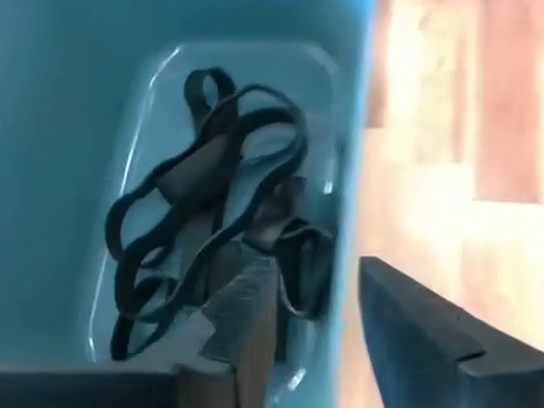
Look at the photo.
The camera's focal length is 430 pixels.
How far are the point at (129, 214) and the point at (235, 141) from each other (centimetres)? Number only. 8.7
Need to know the nearer one: the point at (532, 197) or the point at (121, 138). point at (532, 197)
how far between the point at (532, 197) and the point at (524, 50)
(in centimetres) Number only. 9.7
Where along the depth axis is the point at (524, 50), counting from the camera (centimetres)? Number only. 26.1
What's the range from the camera to the point at (70, 196) (centimetres)? Number only. 26.1
Give the depth of the point at (235, 141) relative to the camera. (in centimetres) Number only. 26.5
What's the z-distance of the point at (426, 240) from the camera (centimetres)? Number only. 24.3
